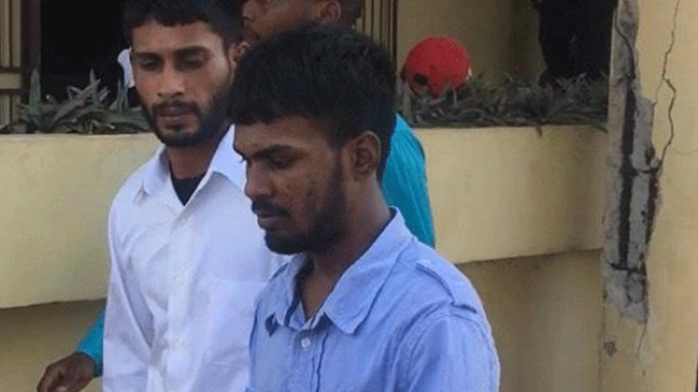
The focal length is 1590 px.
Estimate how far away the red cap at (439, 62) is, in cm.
514.5
